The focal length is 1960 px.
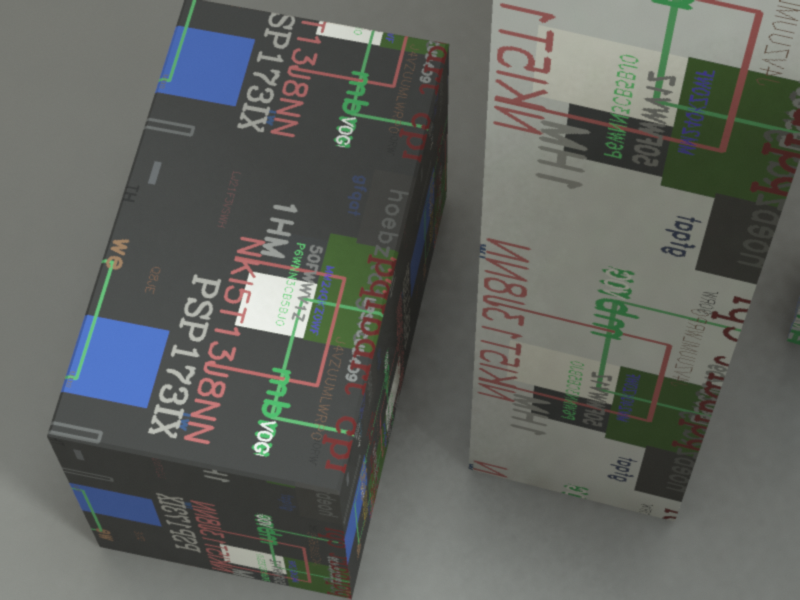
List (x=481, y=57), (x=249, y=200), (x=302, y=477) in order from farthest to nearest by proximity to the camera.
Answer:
(x=481, y=57)
(x=249, y=200)
(x=302, y=477)

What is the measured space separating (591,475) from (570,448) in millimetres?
15

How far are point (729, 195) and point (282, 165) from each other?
137mm

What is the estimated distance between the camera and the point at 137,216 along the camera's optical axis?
1.464ft

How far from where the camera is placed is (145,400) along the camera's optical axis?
16.80 inches

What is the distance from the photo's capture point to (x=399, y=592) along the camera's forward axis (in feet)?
1.60

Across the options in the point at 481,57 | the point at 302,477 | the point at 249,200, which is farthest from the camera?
the point at 481,57

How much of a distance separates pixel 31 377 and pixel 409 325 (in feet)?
0.33

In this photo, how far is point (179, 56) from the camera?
0.46 meters

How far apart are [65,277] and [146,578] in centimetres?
8.8

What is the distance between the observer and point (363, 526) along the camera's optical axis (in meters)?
0.48

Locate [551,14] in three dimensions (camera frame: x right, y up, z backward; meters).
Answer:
(0.024, 0.045, -0.309)

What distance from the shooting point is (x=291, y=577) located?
18.90 inches

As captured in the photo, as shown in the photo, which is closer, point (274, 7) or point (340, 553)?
point (340, 553)

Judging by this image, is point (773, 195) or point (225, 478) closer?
point (773, 195)

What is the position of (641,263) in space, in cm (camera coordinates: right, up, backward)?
(4.6, 0.7, -37.5)

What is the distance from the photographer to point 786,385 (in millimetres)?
510

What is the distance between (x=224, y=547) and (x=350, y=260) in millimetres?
80

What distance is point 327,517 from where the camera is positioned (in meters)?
0.43

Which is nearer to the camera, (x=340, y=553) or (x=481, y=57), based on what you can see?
(x=340, y=553)

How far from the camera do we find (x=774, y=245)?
52.7 centimetres

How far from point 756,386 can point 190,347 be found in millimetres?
159

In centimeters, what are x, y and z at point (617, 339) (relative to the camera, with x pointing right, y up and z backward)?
(4.5, -0.8, -40.8)
